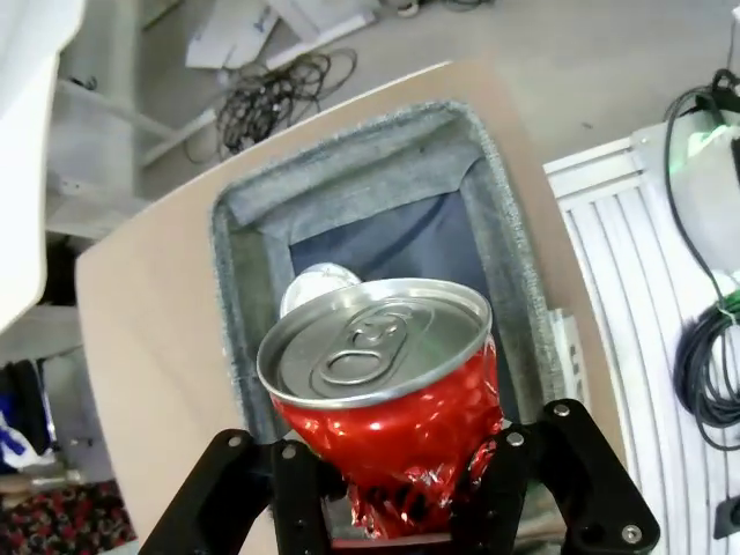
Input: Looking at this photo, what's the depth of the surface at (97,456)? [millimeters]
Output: The depth is 1742 millimeters.
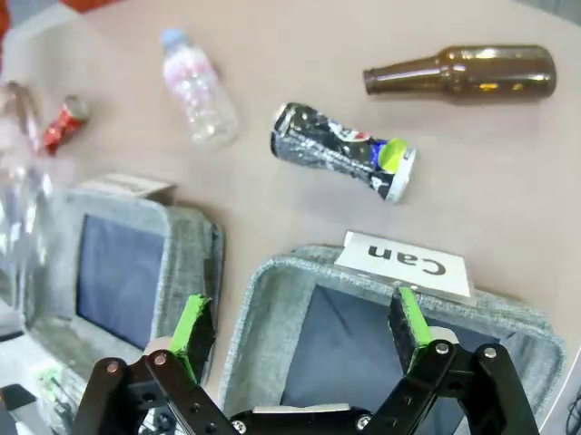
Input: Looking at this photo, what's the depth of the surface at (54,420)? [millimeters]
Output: The depth is 668 millimeters.
